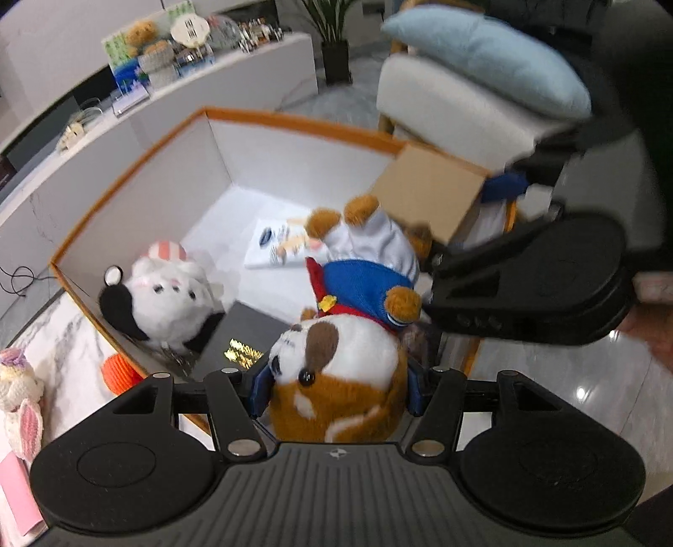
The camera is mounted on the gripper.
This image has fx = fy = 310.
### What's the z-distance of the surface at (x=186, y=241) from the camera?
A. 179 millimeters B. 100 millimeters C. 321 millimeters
C

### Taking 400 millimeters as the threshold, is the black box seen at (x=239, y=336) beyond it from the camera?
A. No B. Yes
A

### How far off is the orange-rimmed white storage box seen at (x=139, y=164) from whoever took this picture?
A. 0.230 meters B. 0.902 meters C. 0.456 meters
A

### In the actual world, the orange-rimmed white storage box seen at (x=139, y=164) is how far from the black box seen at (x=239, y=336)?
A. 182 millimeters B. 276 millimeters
A

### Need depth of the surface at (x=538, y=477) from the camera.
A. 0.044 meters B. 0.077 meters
A

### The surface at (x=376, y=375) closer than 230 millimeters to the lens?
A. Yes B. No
A

